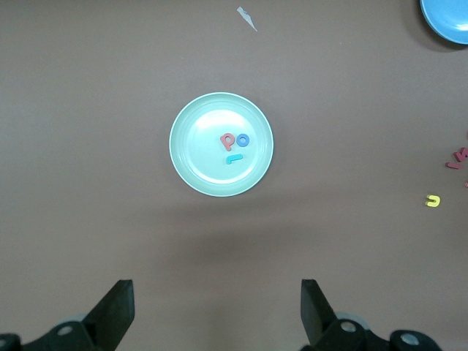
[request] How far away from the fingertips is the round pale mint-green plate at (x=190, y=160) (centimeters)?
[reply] 41.3
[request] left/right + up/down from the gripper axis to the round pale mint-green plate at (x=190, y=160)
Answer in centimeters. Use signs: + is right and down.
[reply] -8.0, -6.3
